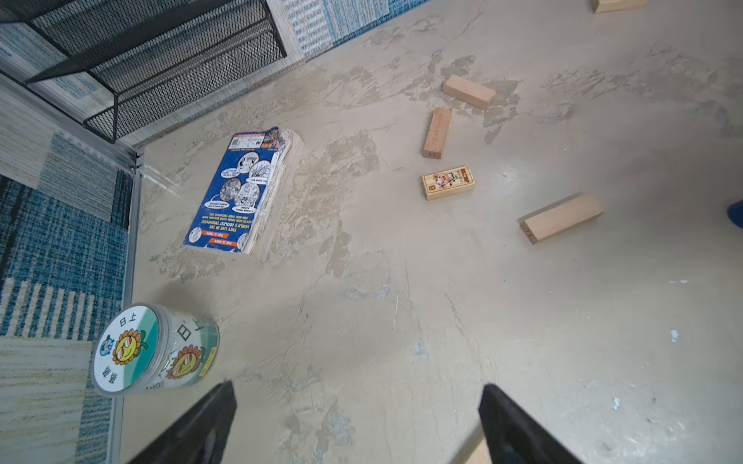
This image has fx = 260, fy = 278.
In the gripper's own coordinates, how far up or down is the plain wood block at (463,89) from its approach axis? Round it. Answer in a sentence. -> The TCP, moving up or down in the gripper frame to center on the plain wood block at (463,89), needs to go 3 inches up.
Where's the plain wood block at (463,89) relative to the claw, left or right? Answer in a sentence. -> In this image, the plain wood block at (463,89) sits on the gripper's right.
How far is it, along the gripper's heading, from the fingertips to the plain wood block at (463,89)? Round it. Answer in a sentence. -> The forward offset of the plain wood block at (463,89) from the gripper's fingertips along the gripper's pointing direction is 14 inches.
